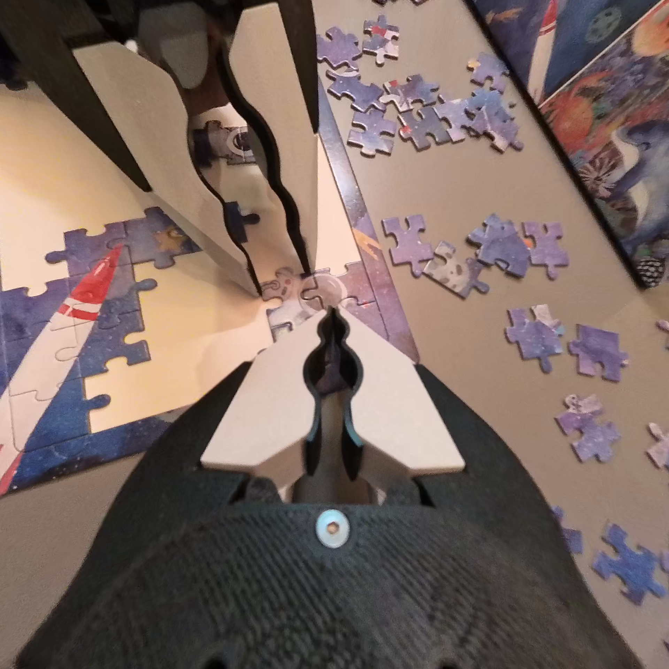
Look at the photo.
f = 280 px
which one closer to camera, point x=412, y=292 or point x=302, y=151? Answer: point x=302, y=151
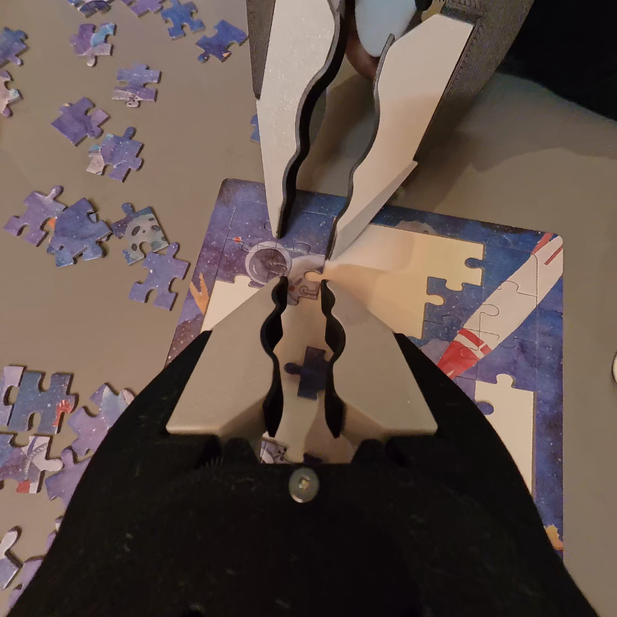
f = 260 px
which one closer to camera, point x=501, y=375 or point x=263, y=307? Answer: point x=263, y=307
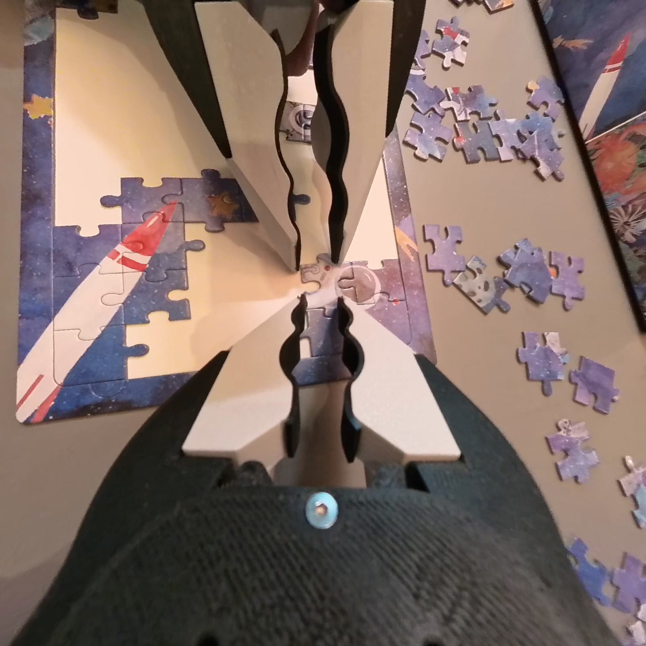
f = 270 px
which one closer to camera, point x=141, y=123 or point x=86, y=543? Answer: point x=86, y=543
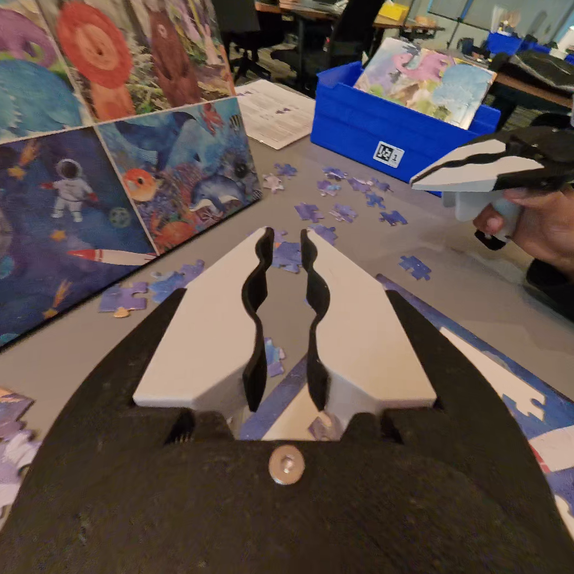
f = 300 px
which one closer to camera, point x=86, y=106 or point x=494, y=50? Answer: point x=86, y=106
